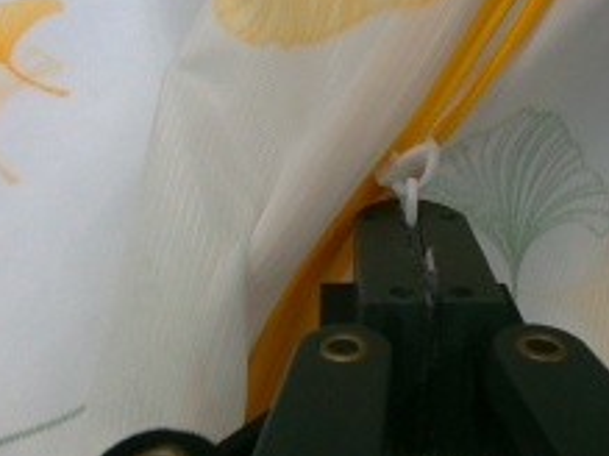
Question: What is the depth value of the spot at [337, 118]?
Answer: Roughly 9.5 centimetres

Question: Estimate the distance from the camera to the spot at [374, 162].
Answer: Roughly 9.9 centimetres

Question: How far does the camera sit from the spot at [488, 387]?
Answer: Roughly 6.8 centimetres

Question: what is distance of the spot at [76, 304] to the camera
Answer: Roughly 15.6 centimetres

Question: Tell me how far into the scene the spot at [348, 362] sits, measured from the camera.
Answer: Roughly 6.8 centimetres

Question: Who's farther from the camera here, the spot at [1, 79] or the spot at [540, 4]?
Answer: The spot at [1, 79]

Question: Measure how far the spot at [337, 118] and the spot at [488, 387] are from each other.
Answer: Roughly 4.7 centimetres

